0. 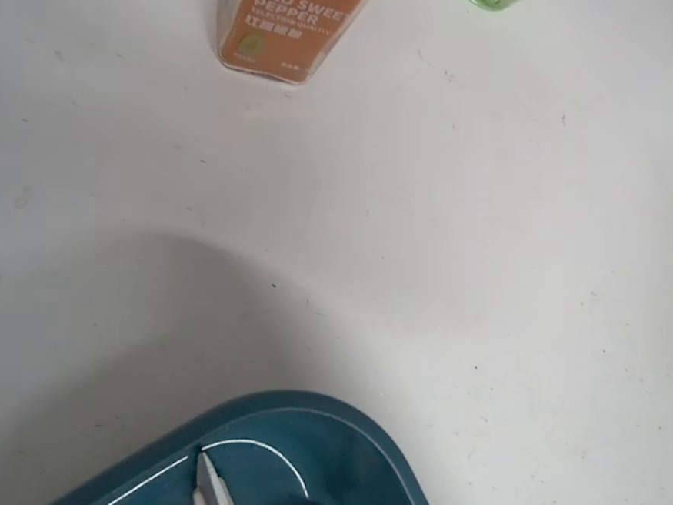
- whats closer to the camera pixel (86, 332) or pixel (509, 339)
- pixel (86, 332)
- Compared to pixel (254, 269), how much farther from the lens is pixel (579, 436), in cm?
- ~5.9 cm
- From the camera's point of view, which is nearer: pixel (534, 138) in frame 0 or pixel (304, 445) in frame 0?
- pixel (304, 445) in frame 0
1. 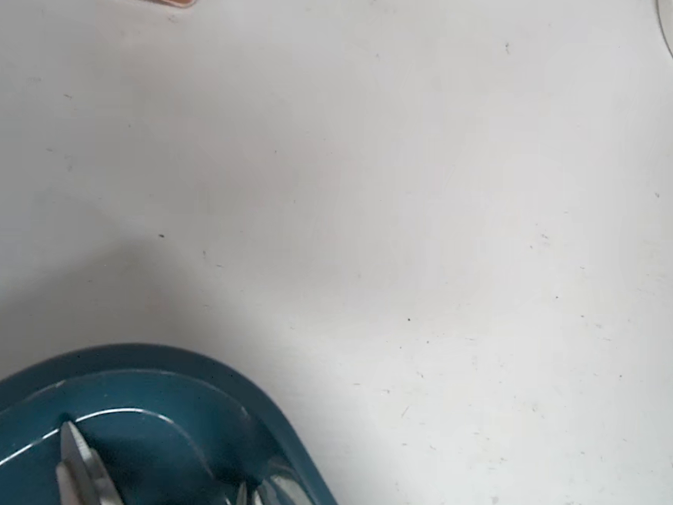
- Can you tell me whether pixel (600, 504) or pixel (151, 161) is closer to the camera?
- pixel (151, 161)
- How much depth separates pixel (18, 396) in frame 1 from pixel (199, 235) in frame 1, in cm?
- ~8.8 cm
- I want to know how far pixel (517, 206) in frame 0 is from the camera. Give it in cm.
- ~29.9 cm
